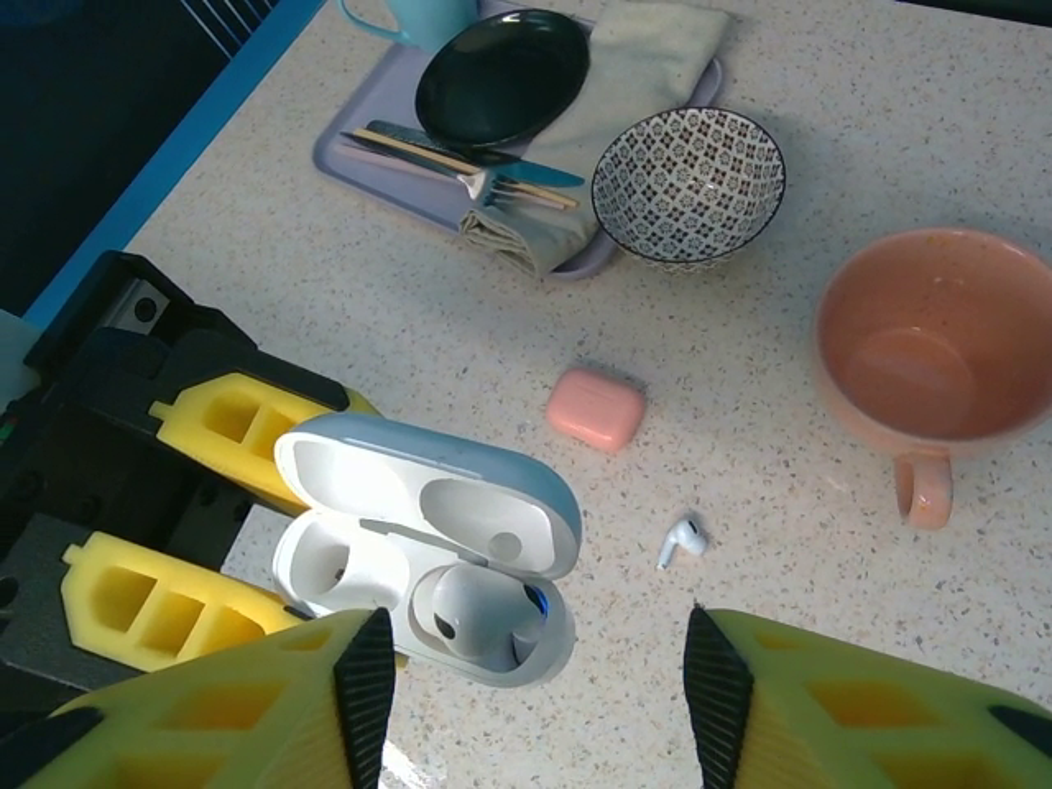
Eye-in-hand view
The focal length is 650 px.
Moving the pink case seen at (x=595, y=408) over to the open charging case seen at (x=431, y=493) requires a horizontal shift in the frame to the left.
Pushing the open charging case seen at (x=431, y=493) to the pink case seen at (x=595, y=408) moves it, in depth from the camera, farther
